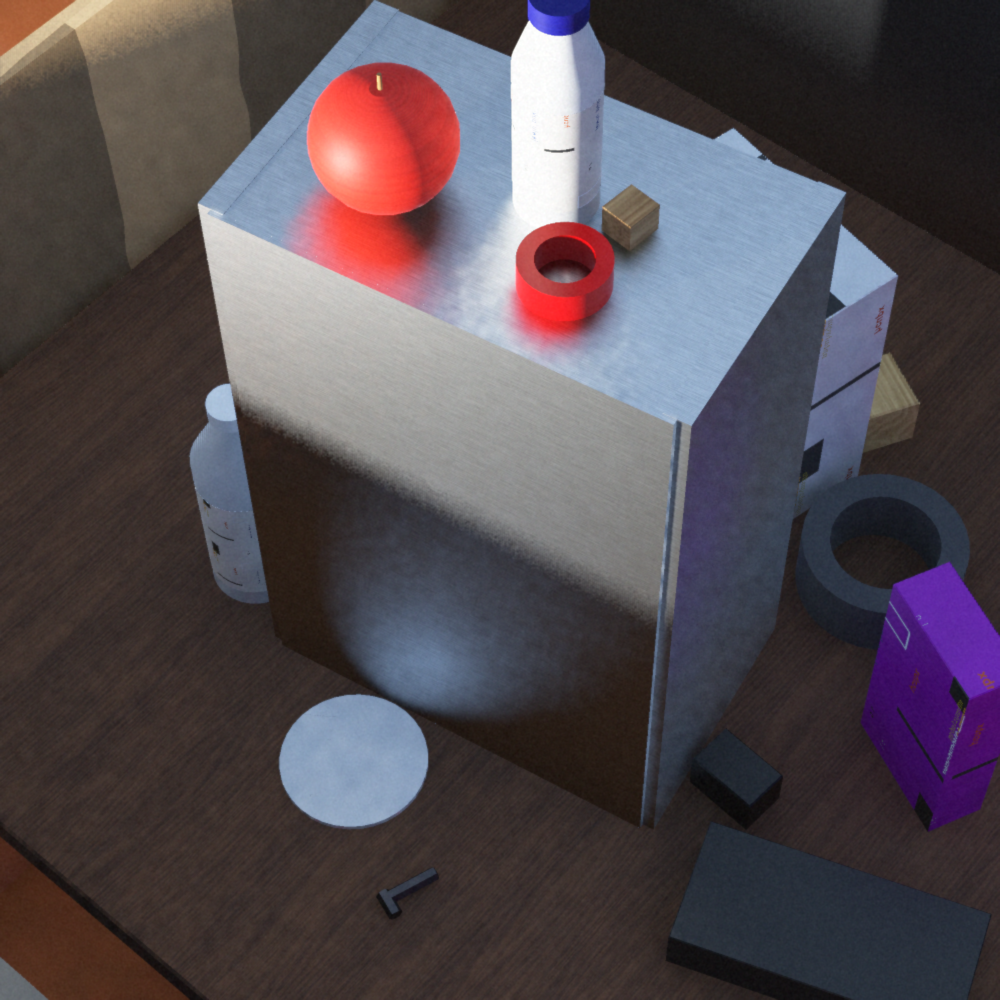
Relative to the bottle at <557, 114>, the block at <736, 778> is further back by 0.35 meters.
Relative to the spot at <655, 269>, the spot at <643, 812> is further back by 0.30 meters.
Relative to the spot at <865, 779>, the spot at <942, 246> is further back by 0.26 meters.
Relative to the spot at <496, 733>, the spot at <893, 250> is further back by 0.27 meters.
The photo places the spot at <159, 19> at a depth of 1.67 meters.
